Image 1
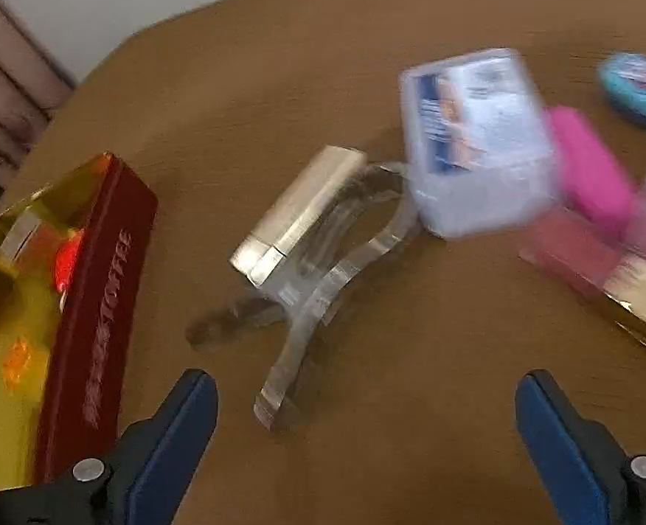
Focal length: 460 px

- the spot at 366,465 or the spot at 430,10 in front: the spot at 366,465
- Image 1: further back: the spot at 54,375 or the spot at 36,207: the spot at 36,207
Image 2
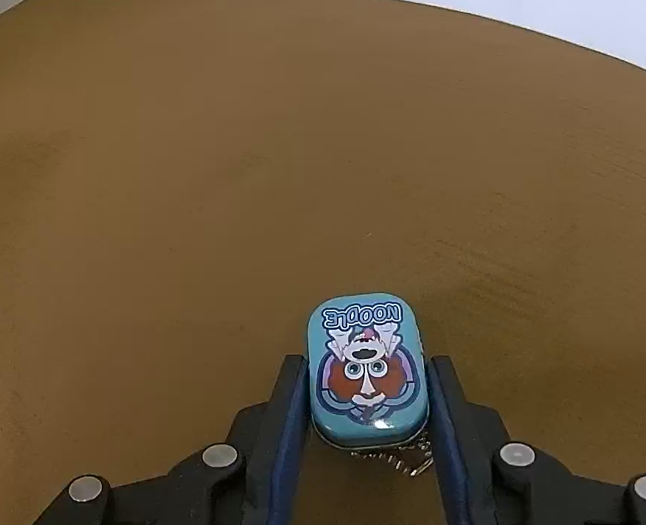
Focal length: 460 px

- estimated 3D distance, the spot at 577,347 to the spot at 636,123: 121 millimetres
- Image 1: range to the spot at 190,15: 523 millimetres
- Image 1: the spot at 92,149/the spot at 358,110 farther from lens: the spot at 92,149
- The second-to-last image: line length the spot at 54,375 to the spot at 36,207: 188 millimetres
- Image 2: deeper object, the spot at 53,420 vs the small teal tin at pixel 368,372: the spot at 53,420
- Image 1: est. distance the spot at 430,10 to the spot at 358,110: 111 millimetres
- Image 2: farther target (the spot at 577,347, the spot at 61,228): the spot at 61,228
